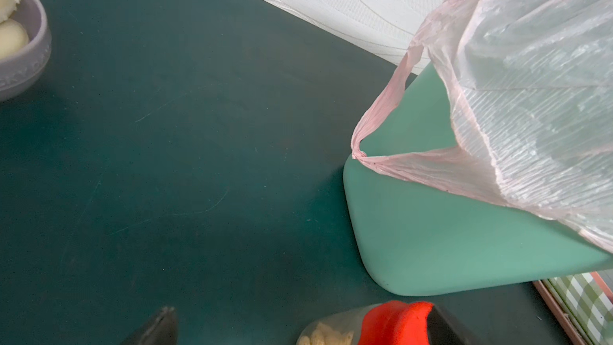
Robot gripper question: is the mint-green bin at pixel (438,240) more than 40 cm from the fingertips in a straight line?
No
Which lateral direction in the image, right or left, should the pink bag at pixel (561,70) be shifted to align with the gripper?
Left
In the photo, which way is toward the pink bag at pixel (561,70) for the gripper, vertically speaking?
Up
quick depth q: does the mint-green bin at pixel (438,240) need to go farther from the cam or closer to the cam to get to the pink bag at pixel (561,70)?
Closer
